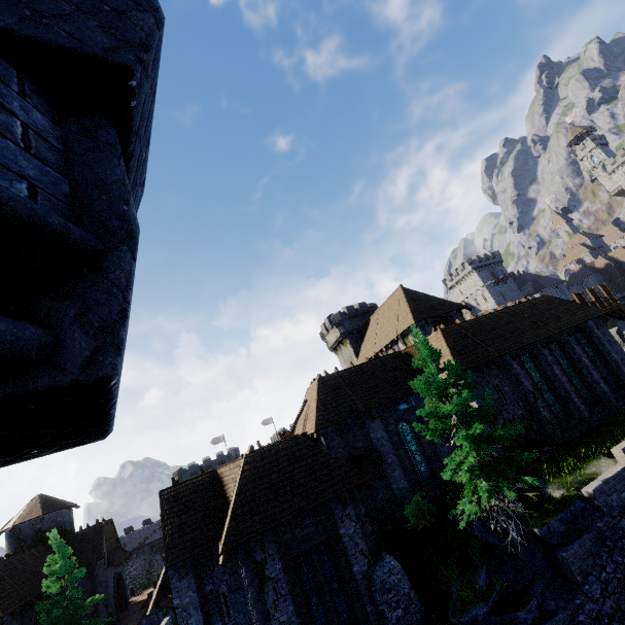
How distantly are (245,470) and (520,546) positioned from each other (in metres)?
12.2

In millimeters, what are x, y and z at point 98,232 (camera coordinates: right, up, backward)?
(-837, 313, -1295)

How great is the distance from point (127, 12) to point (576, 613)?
1890cm

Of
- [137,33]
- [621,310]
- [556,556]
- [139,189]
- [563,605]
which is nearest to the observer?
[137,33]

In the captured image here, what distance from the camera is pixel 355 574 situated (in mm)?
14322

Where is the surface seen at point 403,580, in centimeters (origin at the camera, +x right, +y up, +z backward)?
(398, -1173, -1437)

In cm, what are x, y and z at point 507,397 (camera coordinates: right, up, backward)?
(1210, -532, -2037)

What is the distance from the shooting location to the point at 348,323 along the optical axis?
47373 mm

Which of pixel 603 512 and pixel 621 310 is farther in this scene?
pixel 621 310

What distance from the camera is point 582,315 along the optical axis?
2516 cm

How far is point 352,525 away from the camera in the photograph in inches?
595

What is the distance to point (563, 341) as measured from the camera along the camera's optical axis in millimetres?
23548

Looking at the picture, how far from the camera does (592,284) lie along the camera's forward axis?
78.4m

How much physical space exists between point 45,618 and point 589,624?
106 feet

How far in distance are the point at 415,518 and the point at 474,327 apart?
1318cm

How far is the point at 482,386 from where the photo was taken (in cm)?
2040

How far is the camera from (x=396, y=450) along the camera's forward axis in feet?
66.9

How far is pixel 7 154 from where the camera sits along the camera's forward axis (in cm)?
111

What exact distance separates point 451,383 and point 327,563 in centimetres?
969

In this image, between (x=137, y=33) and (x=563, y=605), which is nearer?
(x=137, y=33)

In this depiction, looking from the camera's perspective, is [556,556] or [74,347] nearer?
[74,347]

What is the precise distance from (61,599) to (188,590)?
1870cm

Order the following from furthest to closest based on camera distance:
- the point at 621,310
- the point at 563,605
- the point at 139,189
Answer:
the point at 621,310, the point at 563,605, the point at 139,189
